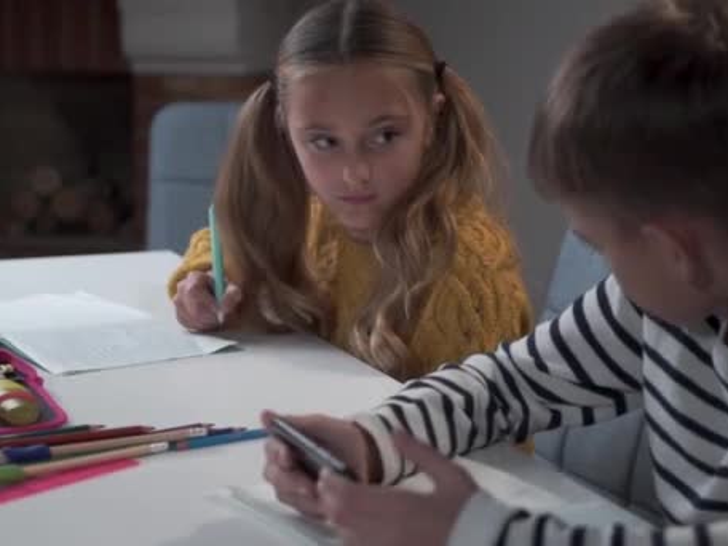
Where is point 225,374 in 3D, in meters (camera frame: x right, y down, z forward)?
(-0.14, 0.10, 1.16)

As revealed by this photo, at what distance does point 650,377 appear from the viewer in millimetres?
938

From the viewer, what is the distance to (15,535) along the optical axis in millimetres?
769

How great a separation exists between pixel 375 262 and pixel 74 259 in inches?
21.7

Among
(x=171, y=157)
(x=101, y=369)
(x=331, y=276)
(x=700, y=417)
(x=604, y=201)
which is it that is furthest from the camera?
(x=171, y=157)

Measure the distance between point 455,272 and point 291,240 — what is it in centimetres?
23

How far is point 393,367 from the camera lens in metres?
1.28

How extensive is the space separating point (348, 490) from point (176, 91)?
252 centimetres

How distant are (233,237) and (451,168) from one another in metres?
0.27

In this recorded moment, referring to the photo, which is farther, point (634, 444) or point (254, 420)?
point (634, 444)

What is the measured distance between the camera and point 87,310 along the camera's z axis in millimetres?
1394

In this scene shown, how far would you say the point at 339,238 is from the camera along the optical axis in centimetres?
145

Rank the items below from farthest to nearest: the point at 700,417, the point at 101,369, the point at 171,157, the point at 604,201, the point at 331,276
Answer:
the point at 171,157
the point at 331,276
the point at 101,369
the point at 700,417
the point at 604,201

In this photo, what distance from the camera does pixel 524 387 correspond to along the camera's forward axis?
1008mm

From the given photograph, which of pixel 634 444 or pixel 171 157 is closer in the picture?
pixel 634 444

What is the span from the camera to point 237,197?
144 cm

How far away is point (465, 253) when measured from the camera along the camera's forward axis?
1.32m

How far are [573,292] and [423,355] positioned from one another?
193mm

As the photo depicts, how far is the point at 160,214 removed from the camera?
2144mm

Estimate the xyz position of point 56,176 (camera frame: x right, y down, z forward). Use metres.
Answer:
(-0.92, -0.29, 3.53)

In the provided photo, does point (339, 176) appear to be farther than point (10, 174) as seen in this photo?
No

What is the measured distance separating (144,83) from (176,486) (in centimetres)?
243

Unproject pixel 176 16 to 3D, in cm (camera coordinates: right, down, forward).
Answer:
(-48, -65, 301)
